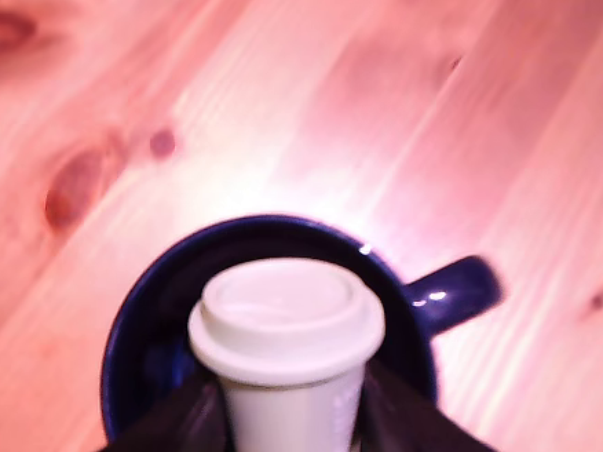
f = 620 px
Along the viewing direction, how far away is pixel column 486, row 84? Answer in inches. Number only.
11.1
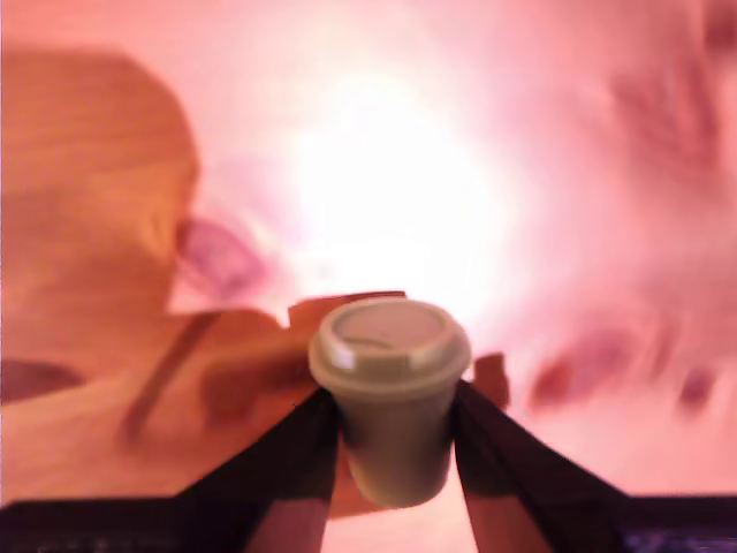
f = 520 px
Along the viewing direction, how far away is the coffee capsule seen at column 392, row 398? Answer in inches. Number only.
3.9
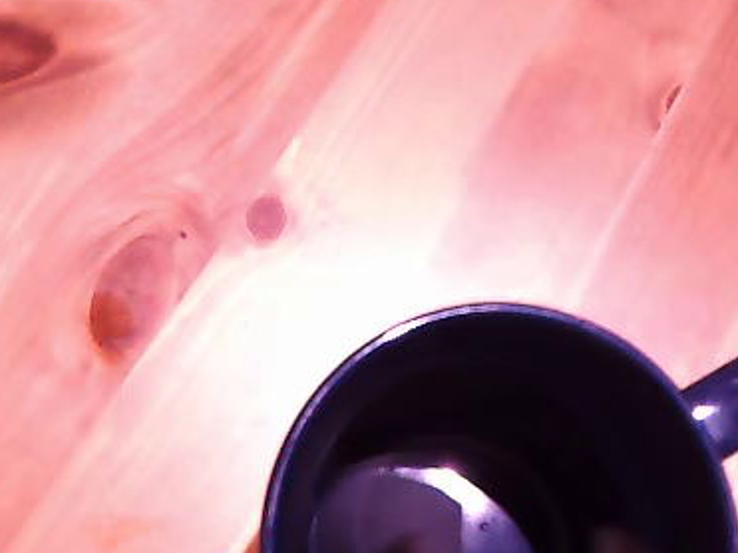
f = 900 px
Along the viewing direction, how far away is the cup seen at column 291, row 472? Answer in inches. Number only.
5.7
